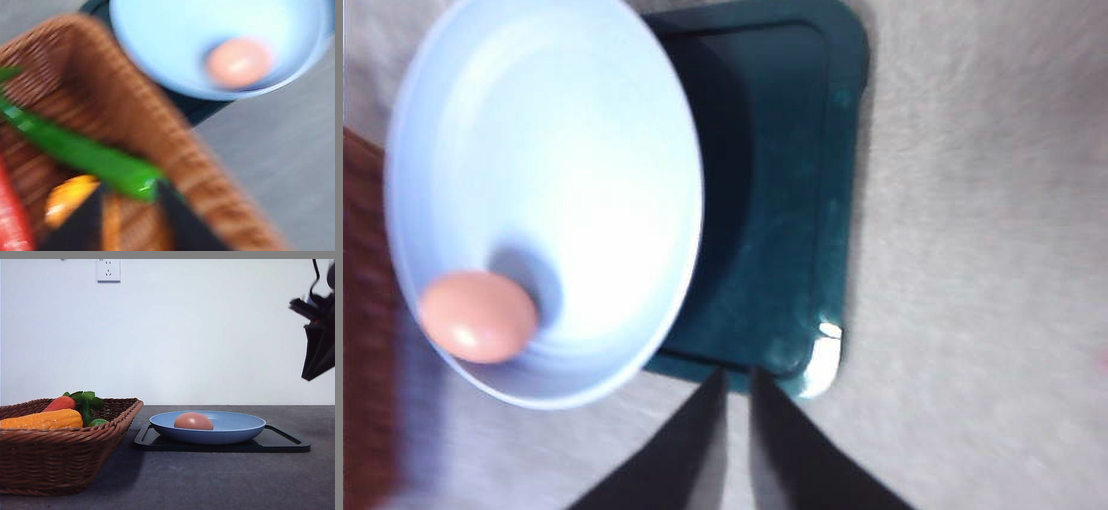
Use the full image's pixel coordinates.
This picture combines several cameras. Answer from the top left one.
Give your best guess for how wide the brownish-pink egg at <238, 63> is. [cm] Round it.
From the image, the width of the brownish-pink egg at <238, 63> is estimated at 5 cm.
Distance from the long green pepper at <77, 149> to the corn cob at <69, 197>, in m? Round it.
A straight line from the corn cob at <69, 197> to the long green pepper at <77, 149> would be 0.05 m long.
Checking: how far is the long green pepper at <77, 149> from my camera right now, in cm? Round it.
Relative to the camera, the long green pepper at <77, 149> sits at a depth of 35 cm.
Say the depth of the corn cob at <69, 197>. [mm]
The range from the camera to the corn cob at <69, 197> is 314 mm.
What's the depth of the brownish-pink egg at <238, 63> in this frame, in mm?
The distance between the lens and the brownish-pink egg at <238, 63> is 379 mm.
